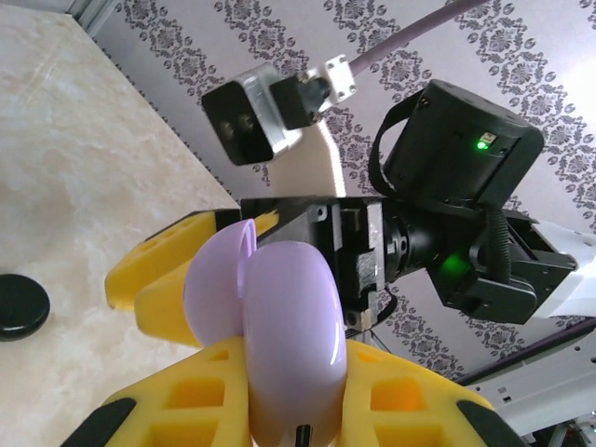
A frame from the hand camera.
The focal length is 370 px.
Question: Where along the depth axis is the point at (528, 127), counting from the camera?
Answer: 7.6 inches.

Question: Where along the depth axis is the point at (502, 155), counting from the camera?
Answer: 7.7 inches.

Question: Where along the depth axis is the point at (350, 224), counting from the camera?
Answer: 6.4 inches.

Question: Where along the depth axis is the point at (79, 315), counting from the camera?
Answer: 12.0 inches.

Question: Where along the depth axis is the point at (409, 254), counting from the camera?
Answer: 8.6 inches.

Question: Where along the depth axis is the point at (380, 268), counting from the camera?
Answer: 6.5 inches.

